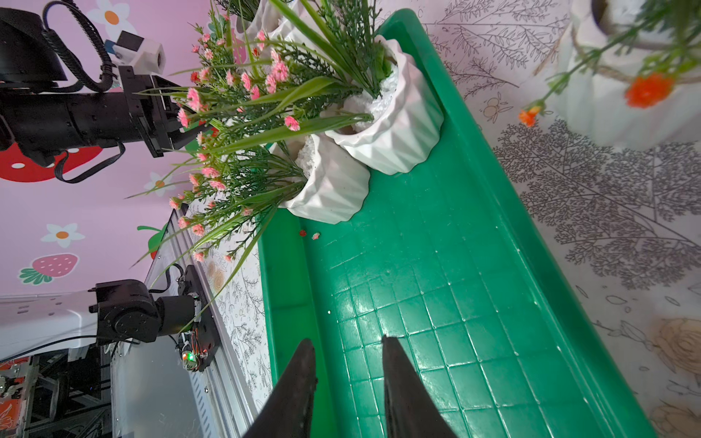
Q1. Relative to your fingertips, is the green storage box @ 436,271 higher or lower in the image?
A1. Higher.

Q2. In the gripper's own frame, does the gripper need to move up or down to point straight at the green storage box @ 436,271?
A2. Down.

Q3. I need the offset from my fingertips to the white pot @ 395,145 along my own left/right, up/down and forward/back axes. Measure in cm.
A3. Right by 3.9cm, up by 4.5cm, forward by 14.4cm.

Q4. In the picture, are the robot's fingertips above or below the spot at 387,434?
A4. Above.

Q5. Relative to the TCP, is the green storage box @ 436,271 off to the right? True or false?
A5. True.

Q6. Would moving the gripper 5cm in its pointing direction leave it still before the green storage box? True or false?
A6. True.

